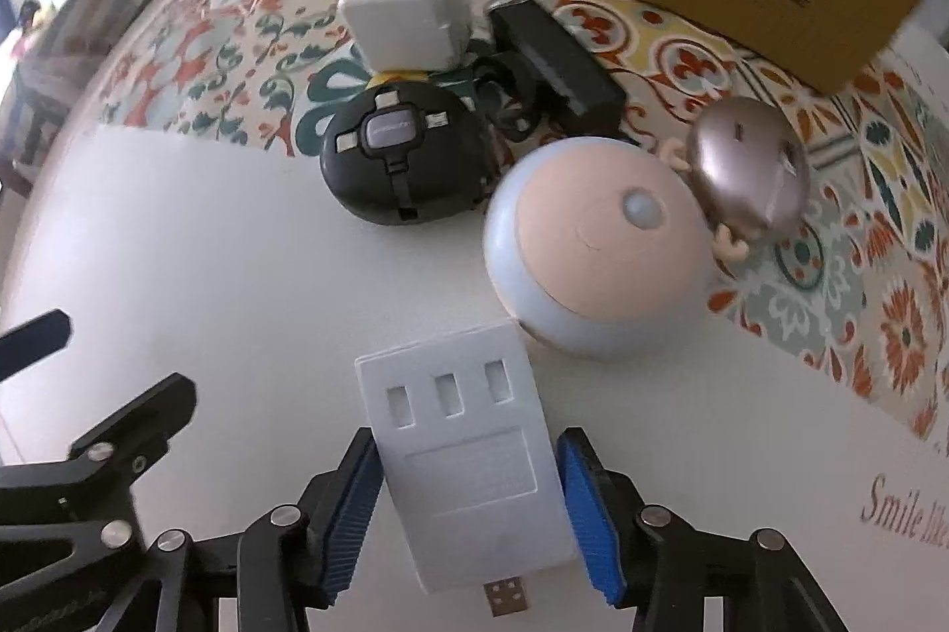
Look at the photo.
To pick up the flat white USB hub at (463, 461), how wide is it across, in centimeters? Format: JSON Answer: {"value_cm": 4.8}
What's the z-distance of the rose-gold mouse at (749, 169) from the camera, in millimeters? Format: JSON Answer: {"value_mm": 104}
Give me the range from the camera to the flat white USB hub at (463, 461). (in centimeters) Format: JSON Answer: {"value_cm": 10.9}
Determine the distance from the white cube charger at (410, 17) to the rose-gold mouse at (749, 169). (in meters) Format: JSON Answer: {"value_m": 0.128}
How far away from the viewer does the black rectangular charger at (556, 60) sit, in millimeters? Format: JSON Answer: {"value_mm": 115}
